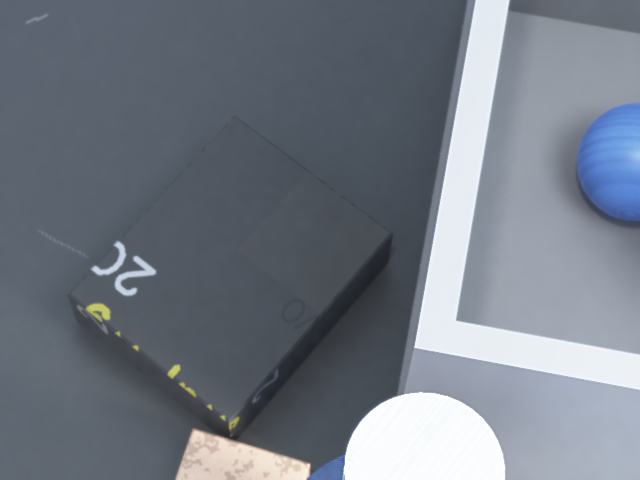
What's the depth to the spot at pixel (294, 19) in centimeters? Use a full sentence.
Answer: From the lens, the spot at pixel (294, 19) is about 61.3 centimetres away.
For this image, is the spot at pixel (532, 369) less than 100 centimetres away from the camera? Return a boolean.
Answer: true
Depth estimate for the spot at pixel (77, 122), please. (in centimeters) Use a full sentence.
Answer: The spot at pixel (77, 122) appears at a camera distance of 59.5 centimetres.
Camera-to-spot at pixel (486, 310) range in centimeters? Use a full sentence.
Answer: Looking through the camera, the spot at pixel (486, 310) is about 56.9 centimetres away.
Work out how far the spot at pixel (486, 310) is from the spot at pixel (249, 175). (in centimeters) Use a full sentence.
Answer: The actual distance between the spot at pixel (486, 310) and the spot at pixel (249, 175) is close to 9.2 centimetres.
